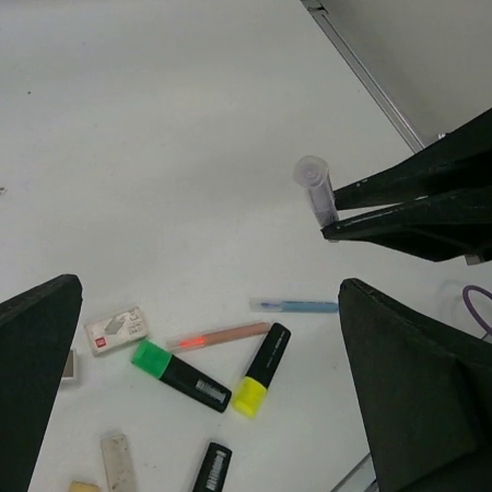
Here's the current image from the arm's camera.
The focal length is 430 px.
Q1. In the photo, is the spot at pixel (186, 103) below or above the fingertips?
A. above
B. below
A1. A. above

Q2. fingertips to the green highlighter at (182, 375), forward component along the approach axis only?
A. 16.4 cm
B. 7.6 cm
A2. B. 7.6 cm

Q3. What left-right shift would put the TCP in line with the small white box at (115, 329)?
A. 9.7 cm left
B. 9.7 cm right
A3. A. 9.7 cm left

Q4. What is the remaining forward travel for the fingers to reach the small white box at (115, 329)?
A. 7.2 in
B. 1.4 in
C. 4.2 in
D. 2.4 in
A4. C. 4.2 in

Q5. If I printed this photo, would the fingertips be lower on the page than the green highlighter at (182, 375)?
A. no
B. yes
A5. A. no

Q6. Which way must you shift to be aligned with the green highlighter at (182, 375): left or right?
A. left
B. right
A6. A. left

